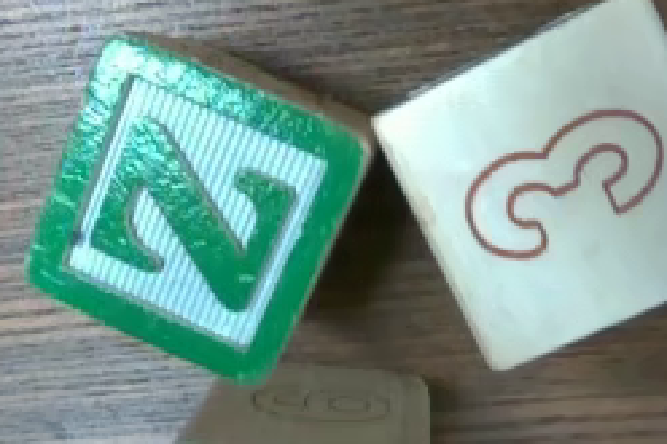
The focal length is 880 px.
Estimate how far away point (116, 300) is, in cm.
9.5
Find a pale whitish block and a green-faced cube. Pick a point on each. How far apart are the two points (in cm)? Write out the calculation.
Pale whitish block: at (550, 152), depth: about 8.6 cm
Green-faced cube: at (216, 165), depth: about 9.1 cm
Difference across the image: about 3.3 cm
Depth difference = 9.1 - 8.6 = 0.5 cm
Total distance = sqrt(difference across the image^2 + depth difference^2) = sqrt(3.3^2 + 0.5^2) = 3.3 cm
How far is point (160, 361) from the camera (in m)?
0.129
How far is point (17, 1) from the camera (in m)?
0.120
